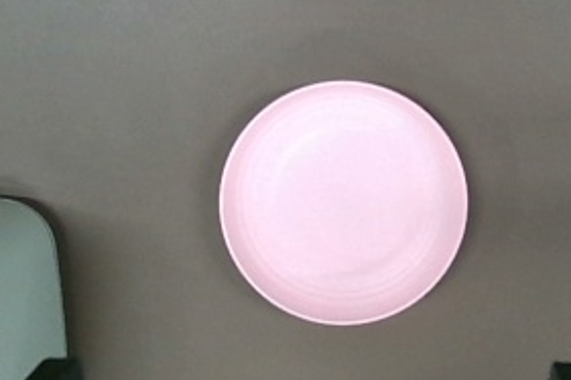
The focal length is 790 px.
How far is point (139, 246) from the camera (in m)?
0.65
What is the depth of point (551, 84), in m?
0.64
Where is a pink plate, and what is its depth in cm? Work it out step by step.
Location: (344, 190)
Opposite edges: (220, 203), (466, 203)
Size in pixels = 466 - 220 = 246 px
True size ≈ 19.8 cm
Distance = focal length * true size / size in pixels = 790 * 19.8 / 246 = 63.6 cm
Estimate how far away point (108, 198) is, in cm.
64.5
